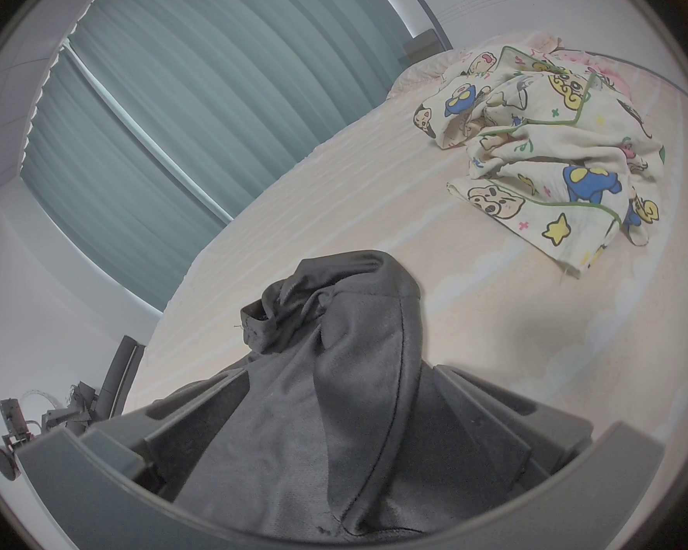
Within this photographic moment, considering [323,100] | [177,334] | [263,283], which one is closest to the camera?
[263,283]

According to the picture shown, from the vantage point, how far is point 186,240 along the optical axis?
4.538 ft

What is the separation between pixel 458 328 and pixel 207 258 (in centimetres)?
96.6

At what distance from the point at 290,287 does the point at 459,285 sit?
13.2cm

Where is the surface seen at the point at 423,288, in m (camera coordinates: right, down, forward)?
(0.057, 0.010, 0.139)

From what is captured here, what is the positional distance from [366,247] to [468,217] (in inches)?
3.92

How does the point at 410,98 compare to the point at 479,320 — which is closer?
the point at 479,320

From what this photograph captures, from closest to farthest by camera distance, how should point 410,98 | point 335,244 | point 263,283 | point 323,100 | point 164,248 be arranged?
1. point 335,244
2. point 263,283
3. point 410,98
4. point 323,100
5. point 164,248

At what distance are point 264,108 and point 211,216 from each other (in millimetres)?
861

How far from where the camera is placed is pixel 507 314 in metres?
0.095

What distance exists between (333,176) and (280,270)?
26.5 cm

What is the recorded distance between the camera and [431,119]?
20.2 centimetres

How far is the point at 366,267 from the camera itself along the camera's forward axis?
6.06 inches

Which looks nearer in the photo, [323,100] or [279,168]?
[323,100]

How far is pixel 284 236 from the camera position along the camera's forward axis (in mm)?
362

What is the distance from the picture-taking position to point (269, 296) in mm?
174

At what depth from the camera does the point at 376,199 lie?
0.824 feet

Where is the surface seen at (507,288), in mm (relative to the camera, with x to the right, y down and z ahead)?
(99, 8, 103)

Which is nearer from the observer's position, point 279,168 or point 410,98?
point 410,98

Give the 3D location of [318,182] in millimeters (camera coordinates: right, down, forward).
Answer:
(-60, -223, 455)

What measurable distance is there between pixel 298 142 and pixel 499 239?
4.473ft

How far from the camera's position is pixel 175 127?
0.850 m

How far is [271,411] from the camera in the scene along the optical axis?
12.7 cm
